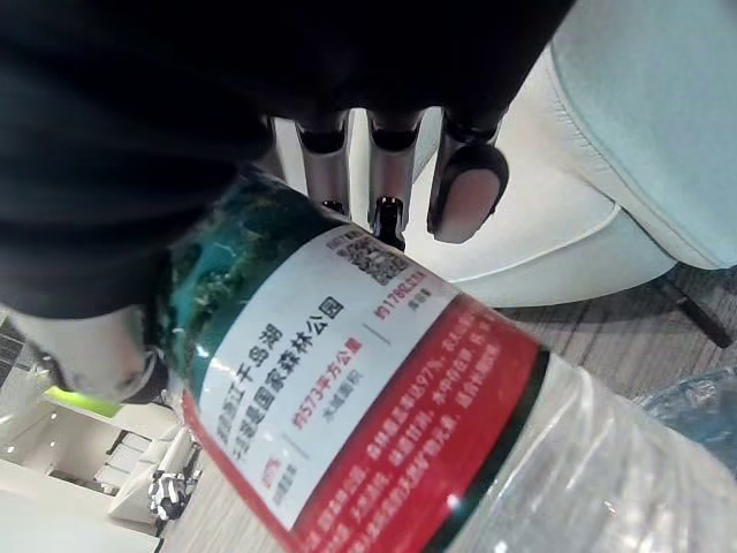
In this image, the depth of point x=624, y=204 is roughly 36.3 cm.
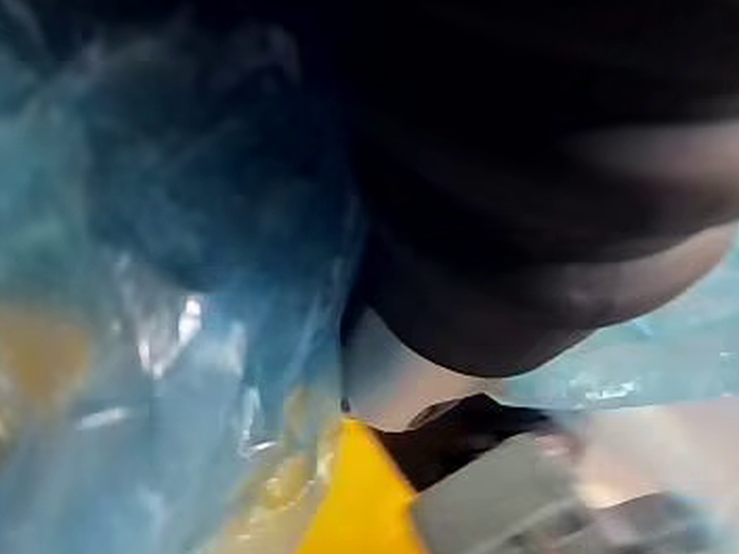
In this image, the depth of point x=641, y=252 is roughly 8.1 cm.
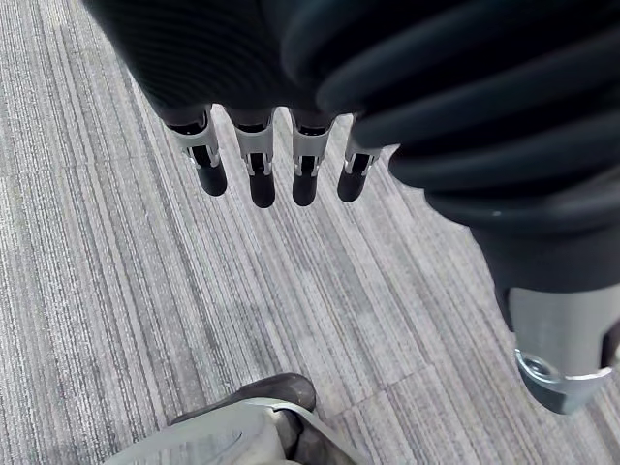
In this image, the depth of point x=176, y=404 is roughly 34.7 cm.
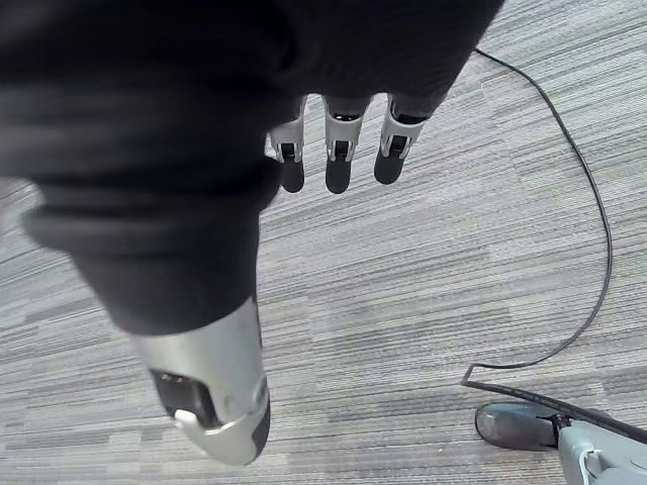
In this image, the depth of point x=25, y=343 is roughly 116.0 cm.
